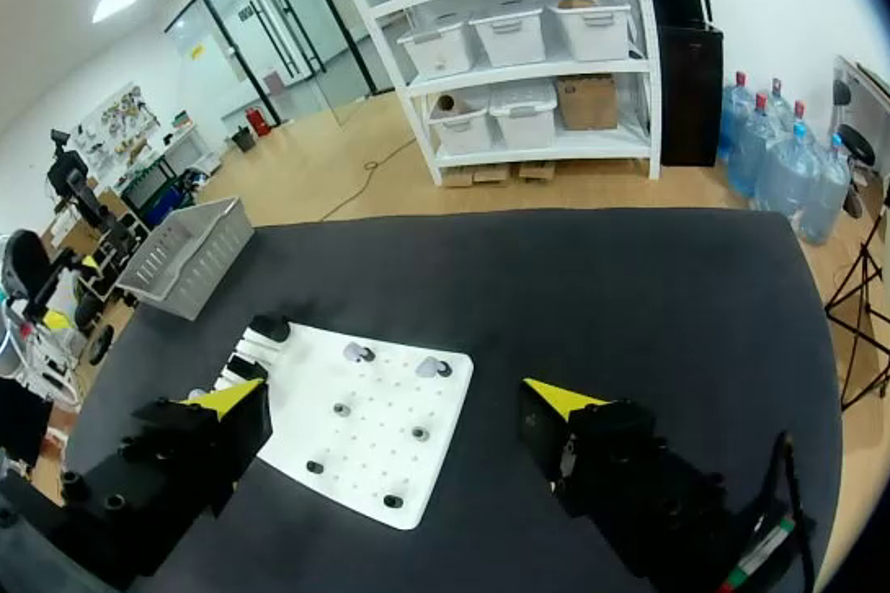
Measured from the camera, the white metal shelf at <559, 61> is forty-three inches away.
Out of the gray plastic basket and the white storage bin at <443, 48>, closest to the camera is the gray plastic basket.
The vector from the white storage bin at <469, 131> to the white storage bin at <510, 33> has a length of twenty-one inches.
